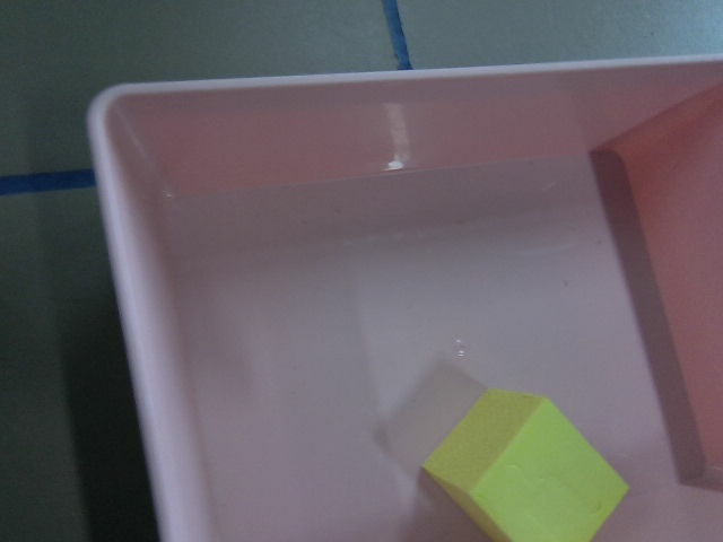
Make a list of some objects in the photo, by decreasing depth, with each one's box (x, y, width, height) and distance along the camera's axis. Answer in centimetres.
1. pink plastic bin: [89, 56, 634, 486], 30.0 cm
2. yellow cube: [424, 390, 204, 152], 24.4 cm

